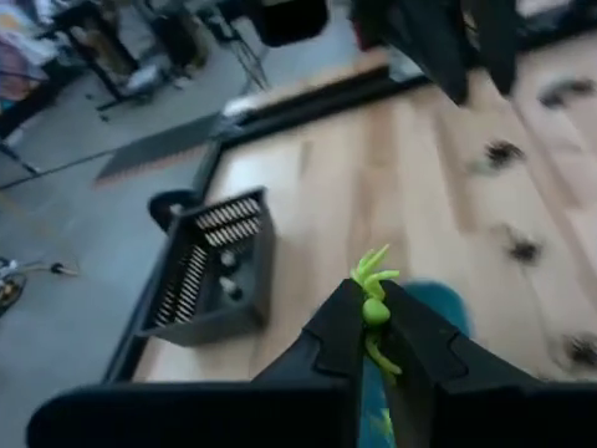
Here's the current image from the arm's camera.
**Question:** The surface at [204, 77] is it farther from camera than the lime green spider near [371, 299]? Reply YES or NO.
**Answer:** YES

**Question:** What is the true 3D distance from the surface at [120, 130] to the lime green spider near [371, 299] in m?
**Answer:** 4.24 meters

**Question:** Please verify whether the lens is less than 4 meters from the surface at [141, 278]. Reply YES or NO.
**Answer:** YES

